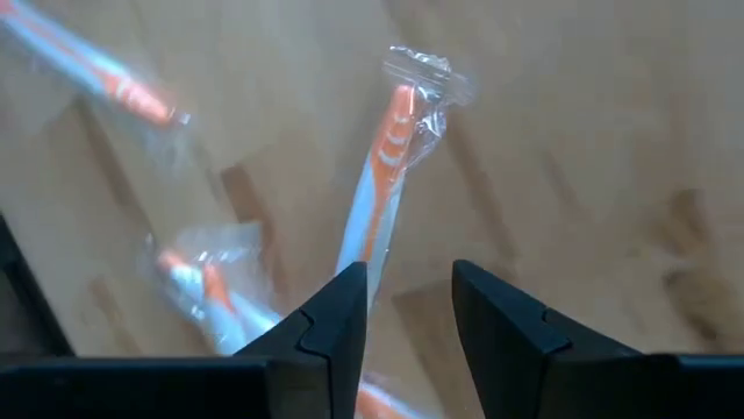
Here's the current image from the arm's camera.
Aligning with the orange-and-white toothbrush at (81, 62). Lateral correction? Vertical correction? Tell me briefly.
Move the gripper 12.7 centimeters to the left and 5.8 centimeters up.
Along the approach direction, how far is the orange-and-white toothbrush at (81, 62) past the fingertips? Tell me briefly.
Approximately 6.0 centimeters.
